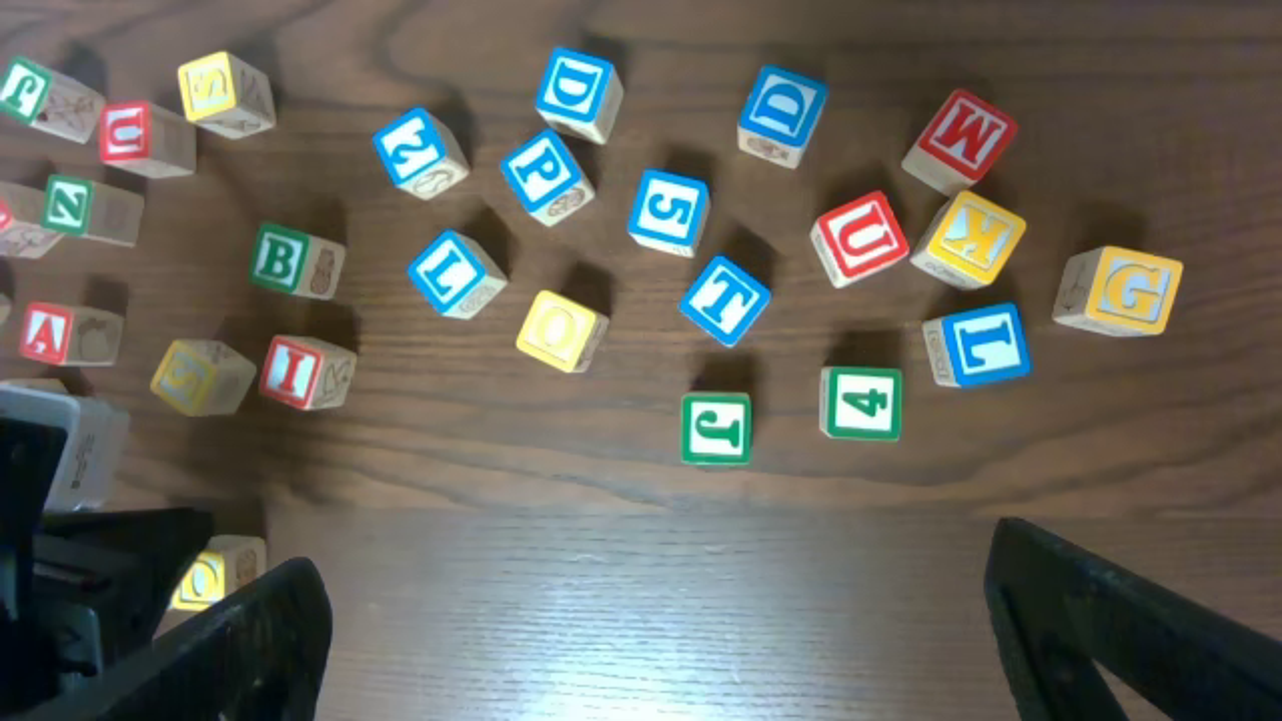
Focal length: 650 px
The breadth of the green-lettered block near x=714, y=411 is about 3.0 centimeters.
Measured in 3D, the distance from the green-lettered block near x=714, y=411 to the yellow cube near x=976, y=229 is 13.4 centimeters.
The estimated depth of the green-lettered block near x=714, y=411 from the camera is 28.6 centimeters.
